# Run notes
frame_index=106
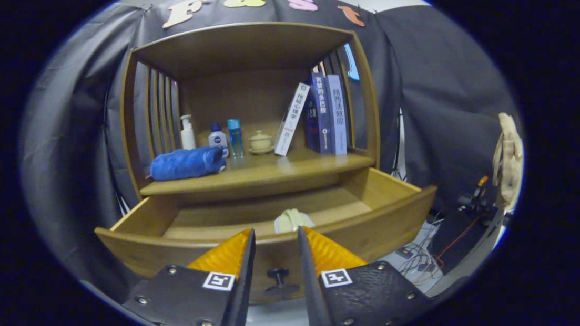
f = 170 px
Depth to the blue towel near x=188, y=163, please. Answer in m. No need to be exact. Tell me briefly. Its depth is about 0.32 m.
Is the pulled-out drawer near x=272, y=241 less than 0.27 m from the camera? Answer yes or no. yes
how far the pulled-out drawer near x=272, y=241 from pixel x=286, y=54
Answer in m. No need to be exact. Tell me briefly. roughly 0.56 m
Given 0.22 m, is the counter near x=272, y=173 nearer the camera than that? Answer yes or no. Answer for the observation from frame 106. no
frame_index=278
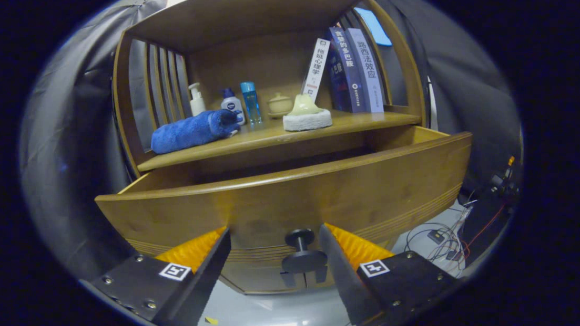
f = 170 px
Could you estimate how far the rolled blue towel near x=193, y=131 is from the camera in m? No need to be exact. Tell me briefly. 0.26 m or so.
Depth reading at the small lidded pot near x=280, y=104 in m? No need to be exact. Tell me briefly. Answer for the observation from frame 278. The camera is 0.44 m from the small lidded pot near x=280, y=104.
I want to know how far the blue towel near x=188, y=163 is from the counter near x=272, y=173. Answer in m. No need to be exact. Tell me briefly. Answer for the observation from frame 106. Approximately 0.18 m.
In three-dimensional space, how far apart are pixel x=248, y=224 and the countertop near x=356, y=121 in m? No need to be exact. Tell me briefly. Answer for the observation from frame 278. Roughly 0.24 m.
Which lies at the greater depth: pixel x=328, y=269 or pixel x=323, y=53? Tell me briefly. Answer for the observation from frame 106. Pixel x=323, y=53, I'd say.
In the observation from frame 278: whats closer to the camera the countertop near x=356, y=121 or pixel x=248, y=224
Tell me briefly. It's pixel x=248, y=224.
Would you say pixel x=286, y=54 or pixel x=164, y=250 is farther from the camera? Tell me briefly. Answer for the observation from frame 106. Pixel x=286, y=54 is the more distant one.
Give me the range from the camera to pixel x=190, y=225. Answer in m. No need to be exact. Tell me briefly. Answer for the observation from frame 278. It's 0.13 m away.
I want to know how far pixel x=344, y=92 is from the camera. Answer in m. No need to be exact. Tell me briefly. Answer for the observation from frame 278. 0.37 m from the camera.
